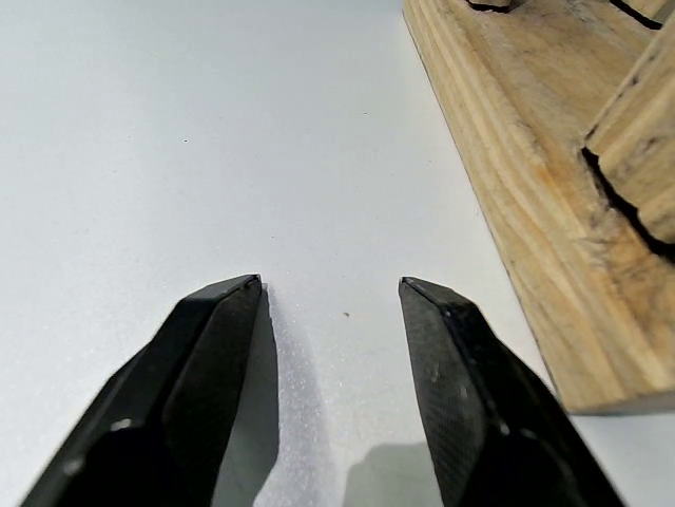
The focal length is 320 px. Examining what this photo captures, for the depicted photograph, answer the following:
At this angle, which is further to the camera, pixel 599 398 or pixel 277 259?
pixel 277 259

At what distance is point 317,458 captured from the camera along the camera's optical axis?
0.081 meters

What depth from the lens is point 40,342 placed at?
0.301 ft

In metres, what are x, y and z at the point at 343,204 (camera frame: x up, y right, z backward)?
(0.026, 0.002, -0.124)

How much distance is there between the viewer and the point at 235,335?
80mm

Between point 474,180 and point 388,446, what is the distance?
4.24 inches

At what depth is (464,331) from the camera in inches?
2.54

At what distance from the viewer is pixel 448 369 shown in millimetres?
65

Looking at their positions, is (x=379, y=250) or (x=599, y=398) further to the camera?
(x=379, y=250)

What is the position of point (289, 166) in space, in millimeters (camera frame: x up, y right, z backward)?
(43, -21, -132)

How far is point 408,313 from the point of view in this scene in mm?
91

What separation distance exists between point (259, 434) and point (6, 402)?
0.068 metres

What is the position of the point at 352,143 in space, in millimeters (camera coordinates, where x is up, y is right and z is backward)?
(57, 6, -142)

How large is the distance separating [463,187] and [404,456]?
0.343 feet

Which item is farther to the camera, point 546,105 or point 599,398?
point 546,105

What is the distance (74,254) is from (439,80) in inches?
7.00

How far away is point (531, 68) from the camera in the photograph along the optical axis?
0.134 meters

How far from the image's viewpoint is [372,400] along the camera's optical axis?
0.090 m

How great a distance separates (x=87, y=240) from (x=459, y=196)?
0.139 metres

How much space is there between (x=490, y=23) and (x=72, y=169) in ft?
0.648

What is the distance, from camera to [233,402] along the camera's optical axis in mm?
75
